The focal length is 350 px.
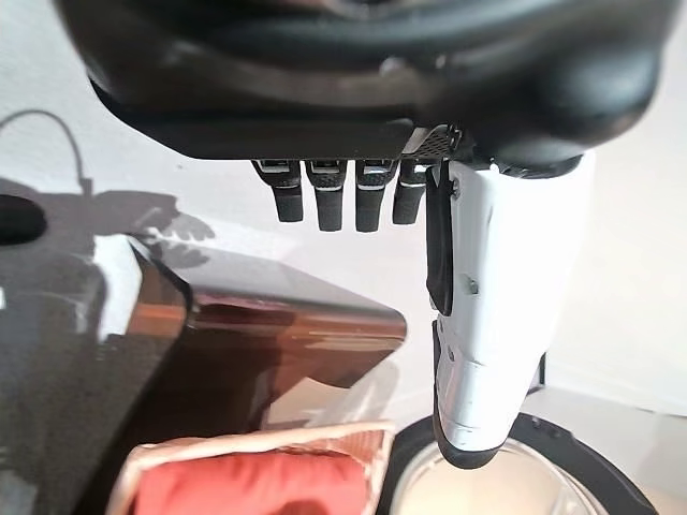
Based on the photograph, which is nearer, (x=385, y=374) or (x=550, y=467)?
(x=550, y=467)

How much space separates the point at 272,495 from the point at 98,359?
1.199 ft

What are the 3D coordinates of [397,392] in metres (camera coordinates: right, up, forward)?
(0.120, -0.361, 0.903)

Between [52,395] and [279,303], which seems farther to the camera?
[52,395]

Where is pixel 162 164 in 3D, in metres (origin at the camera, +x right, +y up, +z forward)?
(-0.291, 0.136, 0.542)

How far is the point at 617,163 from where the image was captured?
1.303 meters

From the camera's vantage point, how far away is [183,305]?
0.818ft

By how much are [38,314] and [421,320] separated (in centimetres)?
80.9

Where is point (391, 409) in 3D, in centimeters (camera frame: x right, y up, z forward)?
(10.1, -39.6, 88.4)

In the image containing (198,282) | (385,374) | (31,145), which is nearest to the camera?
(198,282)

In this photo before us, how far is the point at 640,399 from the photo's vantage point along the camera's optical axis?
1.317 meters

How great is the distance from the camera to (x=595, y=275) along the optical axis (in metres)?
1.380

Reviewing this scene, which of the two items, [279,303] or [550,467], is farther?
[550,467]

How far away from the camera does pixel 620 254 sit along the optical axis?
1319 millimetres

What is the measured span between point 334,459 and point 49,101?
554mm

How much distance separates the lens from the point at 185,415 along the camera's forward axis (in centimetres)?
32.2

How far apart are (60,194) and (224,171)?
0.229 metres

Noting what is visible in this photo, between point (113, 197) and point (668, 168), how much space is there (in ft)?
5.325

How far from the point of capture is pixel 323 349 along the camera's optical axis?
339 millimetres

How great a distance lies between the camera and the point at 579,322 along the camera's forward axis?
1427mm

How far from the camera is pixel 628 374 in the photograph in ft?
4.391

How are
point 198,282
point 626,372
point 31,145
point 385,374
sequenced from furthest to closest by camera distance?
point 626,372, point 385,374, point 31,145, point 198,282

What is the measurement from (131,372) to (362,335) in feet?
1.235
